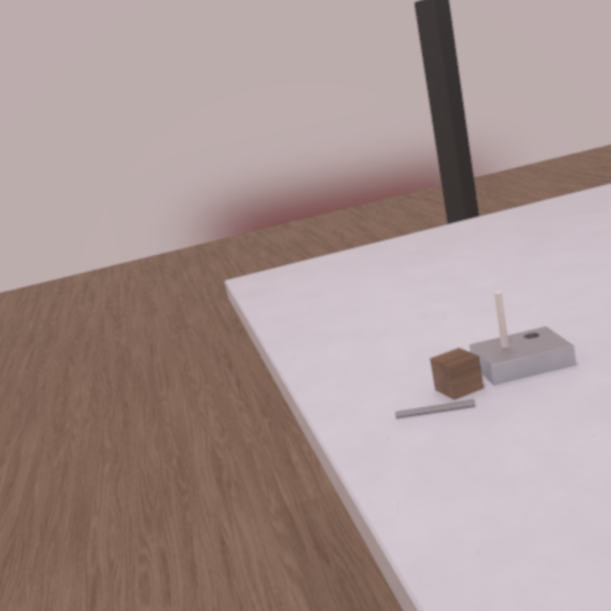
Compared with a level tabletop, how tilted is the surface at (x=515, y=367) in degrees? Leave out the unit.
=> 90
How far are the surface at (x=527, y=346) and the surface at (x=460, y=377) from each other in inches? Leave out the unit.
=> 2.9
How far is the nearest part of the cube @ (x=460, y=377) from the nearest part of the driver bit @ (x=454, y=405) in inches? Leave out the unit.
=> 0.5
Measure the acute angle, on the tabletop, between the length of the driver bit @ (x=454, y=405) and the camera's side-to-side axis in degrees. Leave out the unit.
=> 5
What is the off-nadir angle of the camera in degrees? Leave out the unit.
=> 74
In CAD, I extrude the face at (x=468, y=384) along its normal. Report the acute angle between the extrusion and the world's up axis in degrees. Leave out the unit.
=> 90
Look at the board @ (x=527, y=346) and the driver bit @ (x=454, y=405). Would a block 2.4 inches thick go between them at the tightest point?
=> No
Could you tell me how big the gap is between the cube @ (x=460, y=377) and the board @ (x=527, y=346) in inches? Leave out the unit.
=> 0.3
